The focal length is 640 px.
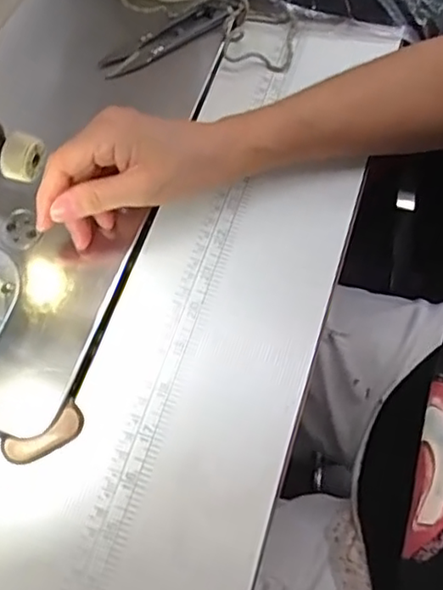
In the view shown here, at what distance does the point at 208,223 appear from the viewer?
40.4 centimetres

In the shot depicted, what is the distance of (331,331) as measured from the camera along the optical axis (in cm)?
55.9

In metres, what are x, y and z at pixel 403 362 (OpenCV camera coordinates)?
(0.154, 0.057, 0.550)

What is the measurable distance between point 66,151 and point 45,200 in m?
0.03

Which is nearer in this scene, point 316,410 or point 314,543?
point 314,543

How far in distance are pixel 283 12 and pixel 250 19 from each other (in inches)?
0.95

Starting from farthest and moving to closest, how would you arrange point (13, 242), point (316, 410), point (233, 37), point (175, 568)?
point (316, 410)
point (233, 37)
point (13, 242)
point (175, 568)

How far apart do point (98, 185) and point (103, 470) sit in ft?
0.51

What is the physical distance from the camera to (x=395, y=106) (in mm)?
404

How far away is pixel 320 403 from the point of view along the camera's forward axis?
57.8cm

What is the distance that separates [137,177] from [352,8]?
222 mm

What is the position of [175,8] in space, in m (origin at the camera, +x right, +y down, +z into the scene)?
(-0.034, -0.211, 0.459)

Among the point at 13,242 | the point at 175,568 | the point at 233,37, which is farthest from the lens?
the point at 233,37

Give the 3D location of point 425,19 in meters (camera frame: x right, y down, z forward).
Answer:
(0.156, -0.211, 0.479)

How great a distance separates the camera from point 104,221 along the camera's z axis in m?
0.39

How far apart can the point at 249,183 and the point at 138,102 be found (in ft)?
0.40

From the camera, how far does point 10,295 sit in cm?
38.6

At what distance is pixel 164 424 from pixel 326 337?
0.773ft

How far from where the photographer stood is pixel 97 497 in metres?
0.34

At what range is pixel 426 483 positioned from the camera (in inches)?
11.81

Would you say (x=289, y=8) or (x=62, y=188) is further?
(x=289, y=8)

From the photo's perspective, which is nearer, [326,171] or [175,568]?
[175,568]

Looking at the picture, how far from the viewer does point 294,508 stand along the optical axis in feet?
1.66
